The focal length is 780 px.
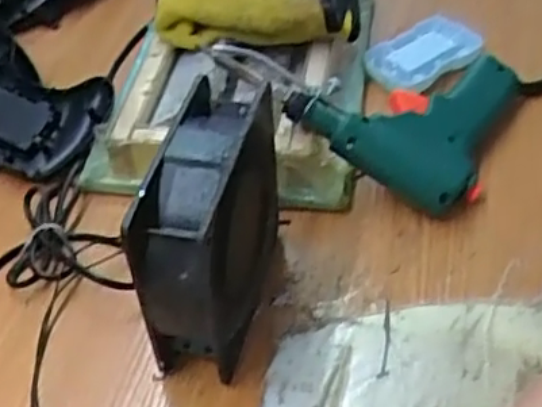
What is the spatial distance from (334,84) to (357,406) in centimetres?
21.7

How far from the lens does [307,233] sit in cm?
50.4

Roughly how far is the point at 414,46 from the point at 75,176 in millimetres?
275

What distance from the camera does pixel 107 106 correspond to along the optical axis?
55.6 centimetres

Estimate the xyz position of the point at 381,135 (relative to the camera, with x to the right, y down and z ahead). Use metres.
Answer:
(0.070, -0.043, 0.497)

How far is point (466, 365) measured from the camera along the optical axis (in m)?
0.418

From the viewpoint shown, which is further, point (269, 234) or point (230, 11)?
point (230, 11)

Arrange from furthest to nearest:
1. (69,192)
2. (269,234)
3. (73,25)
(73,25) → (69,192) → (269,234)

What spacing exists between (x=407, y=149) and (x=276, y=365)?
0.547ft

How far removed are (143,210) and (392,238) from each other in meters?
0.189

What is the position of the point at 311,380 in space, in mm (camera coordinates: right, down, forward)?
(22, 95, 418)

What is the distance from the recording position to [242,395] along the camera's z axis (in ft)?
1.362

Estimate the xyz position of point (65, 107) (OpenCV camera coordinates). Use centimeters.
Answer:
(-14.6, -6.8, 56.1)

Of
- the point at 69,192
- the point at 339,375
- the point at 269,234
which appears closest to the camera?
the point at 339,375

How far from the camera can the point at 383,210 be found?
51.1 cm

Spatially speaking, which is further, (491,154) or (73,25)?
(73,25)

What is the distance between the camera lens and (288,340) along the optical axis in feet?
1.421

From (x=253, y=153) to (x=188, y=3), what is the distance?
0.697 ft

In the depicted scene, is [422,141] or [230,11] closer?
[422,141]

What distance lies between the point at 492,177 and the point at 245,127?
210mm

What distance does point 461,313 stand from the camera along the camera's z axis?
444mm

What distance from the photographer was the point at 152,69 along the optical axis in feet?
1.848

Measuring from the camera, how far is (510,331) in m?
0.433
